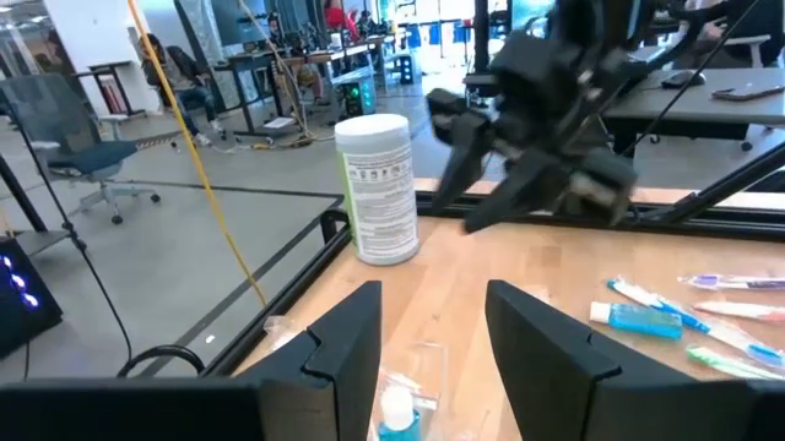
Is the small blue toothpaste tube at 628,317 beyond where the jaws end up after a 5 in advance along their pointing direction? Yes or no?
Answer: yes
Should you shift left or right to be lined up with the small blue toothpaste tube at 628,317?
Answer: right
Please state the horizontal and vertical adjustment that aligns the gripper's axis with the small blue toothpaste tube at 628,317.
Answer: right: 9.9 in, down: 7.7 in
